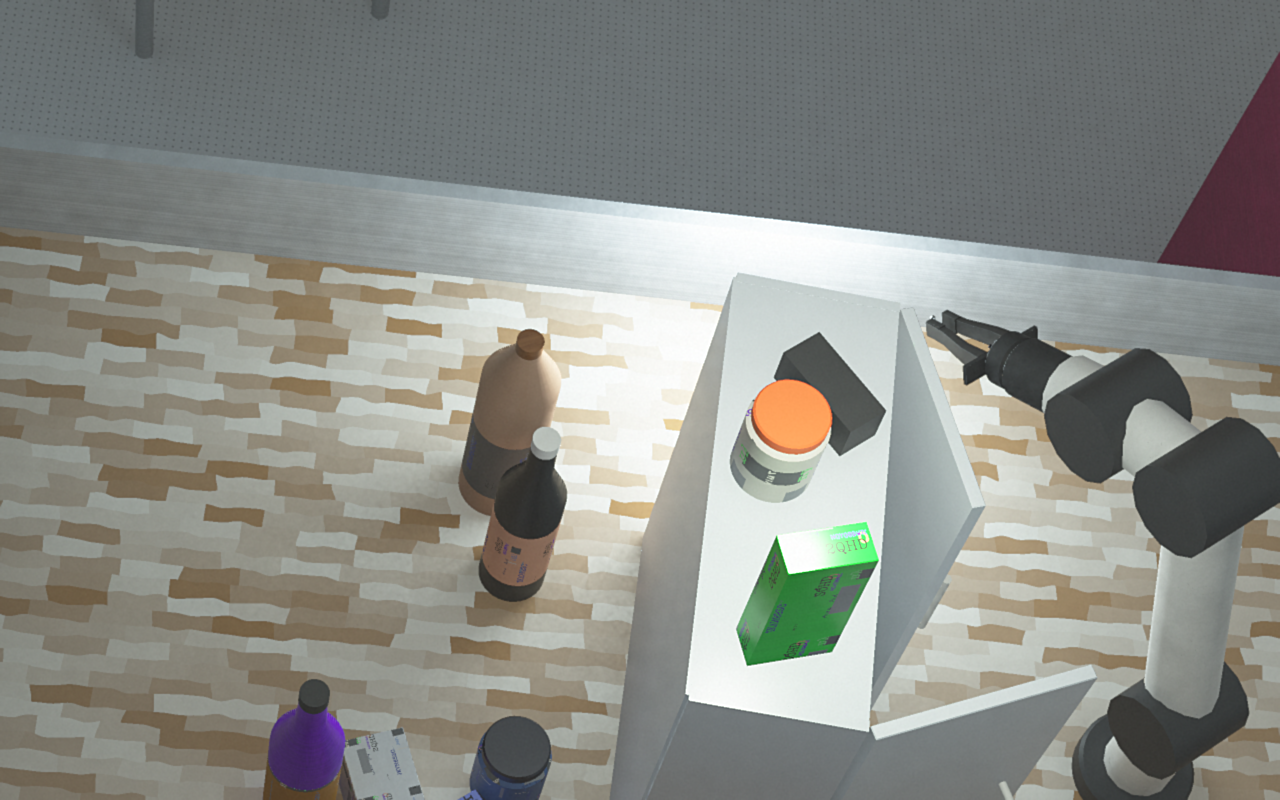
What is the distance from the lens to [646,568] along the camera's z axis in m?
3.026

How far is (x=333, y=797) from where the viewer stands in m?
2.819

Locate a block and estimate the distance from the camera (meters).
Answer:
[837,390], 2.577 meters

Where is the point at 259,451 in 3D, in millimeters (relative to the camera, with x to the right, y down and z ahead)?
(-436, 59, 3115)

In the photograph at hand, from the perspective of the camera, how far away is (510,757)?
9.370 feet

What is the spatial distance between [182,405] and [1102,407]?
106.6 centimetres

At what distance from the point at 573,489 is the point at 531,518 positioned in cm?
25.4

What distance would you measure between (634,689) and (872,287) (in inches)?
25.59

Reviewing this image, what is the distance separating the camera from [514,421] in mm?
2940

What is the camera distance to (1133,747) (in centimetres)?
293.6

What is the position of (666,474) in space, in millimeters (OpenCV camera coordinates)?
(29, 82, 2995)

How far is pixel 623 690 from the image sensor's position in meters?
3.032

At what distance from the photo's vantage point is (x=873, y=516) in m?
2.566

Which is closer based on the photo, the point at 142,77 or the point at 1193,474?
the point at 1193,474

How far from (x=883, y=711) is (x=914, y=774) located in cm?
50.1

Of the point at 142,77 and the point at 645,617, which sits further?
the point at 142,77

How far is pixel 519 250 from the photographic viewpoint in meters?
3.234

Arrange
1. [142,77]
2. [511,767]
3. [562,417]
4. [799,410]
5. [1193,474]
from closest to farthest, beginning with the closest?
[799,410], [1193,474], [511,767], [562,417], [142,77]
